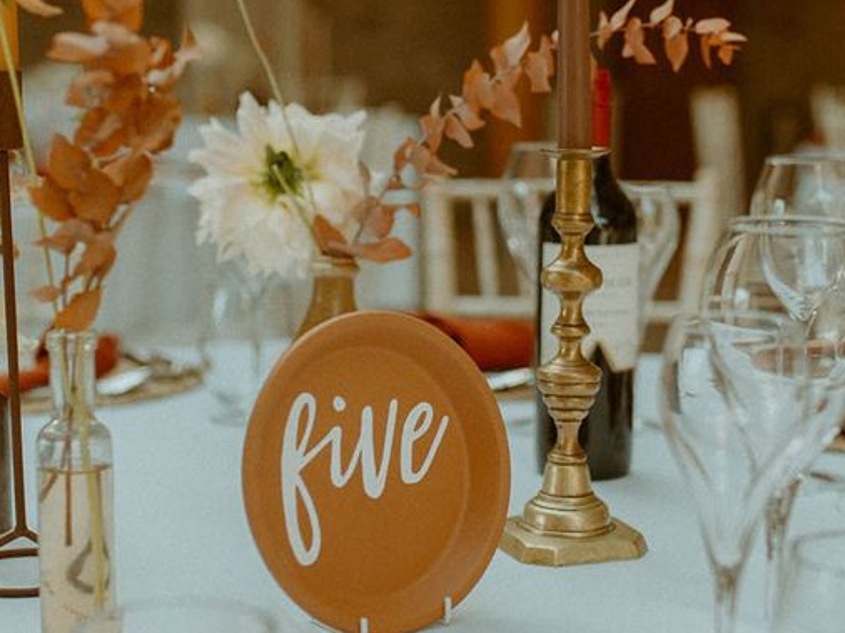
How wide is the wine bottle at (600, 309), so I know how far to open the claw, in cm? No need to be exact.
7 centimetres

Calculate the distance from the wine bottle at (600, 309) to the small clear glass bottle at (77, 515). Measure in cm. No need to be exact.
43 centimetres

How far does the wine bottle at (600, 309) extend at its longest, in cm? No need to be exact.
27 centimetres

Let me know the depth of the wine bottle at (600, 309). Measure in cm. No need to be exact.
142 centimetres

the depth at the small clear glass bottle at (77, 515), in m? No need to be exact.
1.13 metres

